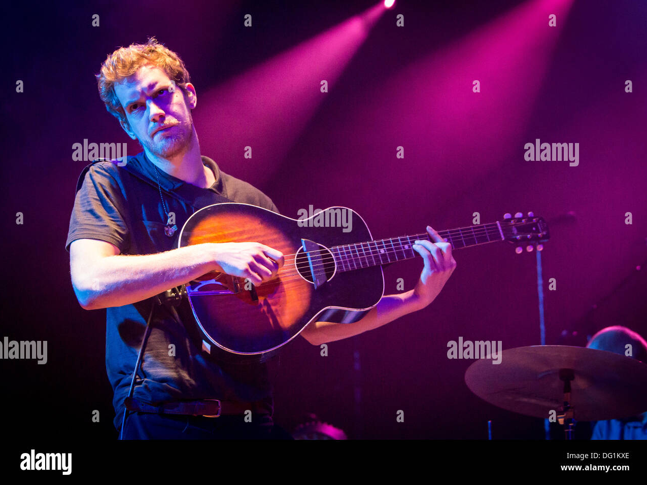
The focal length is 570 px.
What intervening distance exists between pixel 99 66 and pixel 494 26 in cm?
259

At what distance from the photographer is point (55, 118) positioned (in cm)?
332

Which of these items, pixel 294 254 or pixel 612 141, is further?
pixel 612 141

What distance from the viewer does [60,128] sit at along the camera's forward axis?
3320 mm

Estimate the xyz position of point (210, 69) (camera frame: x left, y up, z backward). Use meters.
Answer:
(0.70, 1.07, -3.56)

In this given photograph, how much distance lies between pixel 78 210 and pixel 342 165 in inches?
73.3

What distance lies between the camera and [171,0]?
3.55 meters

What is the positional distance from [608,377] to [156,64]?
8.29 feet

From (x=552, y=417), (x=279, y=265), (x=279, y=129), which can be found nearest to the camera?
(x=279, y=265)

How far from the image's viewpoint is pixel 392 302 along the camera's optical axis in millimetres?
2800

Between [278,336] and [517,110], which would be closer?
[278,336]

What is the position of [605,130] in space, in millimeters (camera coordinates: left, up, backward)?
(-1893, 755, -3843)

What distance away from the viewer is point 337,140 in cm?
370

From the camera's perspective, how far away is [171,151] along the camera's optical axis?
2.53m

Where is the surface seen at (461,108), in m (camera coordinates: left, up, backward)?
(-0.92, 0.90, -3.83)

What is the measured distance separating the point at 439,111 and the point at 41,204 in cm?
253

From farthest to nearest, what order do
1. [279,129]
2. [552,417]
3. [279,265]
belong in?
1. [279,129]
2. [552,417]
3. [279,265]

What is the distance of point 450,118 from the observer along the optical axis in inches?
150

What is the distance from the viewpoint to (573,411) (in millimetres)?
2716

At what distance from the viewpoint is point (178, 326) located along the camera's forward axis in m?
2.23

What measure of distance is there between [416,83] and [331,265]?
1.76m

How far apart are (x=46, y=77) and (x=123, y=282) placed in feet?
6.19
